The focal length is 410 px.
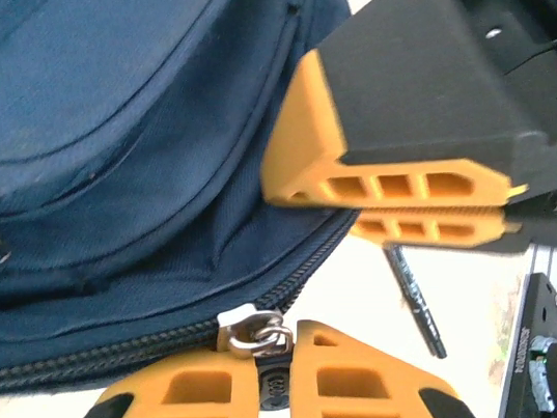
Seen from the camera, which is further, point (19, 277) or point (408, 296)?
point (408, 296)

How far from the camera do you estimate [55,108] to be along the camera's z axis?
8.9 cm

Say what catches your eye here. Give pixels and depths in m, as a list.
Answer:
- metal slider (245, 328): 0.086 m

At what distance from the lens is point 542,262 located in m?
0.415

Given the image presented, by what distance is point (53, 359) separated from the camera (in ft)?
0.261

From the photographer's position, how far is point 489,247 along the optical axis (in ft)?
0.306

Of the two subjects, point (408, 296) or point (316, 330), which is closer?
point (316, 330)

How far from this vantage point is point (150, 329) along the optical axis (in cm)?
8.7

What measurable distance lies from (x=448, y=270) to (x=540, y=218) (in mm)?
231

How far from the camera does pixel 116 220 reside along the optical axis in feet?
0.326

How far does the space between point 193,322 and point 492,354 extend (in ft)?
0.974

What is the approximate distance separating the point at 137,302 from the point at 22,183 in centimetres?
3.6

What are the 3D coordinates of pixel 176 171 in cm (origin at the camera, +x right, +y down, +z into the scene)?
(-2.7, -1.0, 10.6)

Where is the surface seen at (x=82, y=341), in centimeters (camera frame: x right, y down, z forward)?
(-4.0, 2.7, 8.3)

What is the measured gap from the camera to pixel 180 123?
0.108 metres

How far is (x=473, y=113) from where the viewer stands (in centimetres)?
6.8

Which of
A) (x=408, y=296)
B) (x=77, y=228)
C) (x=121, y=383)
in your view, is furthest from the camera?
(x=408, y=296)

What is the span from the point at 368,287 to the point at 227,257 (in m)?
0.155
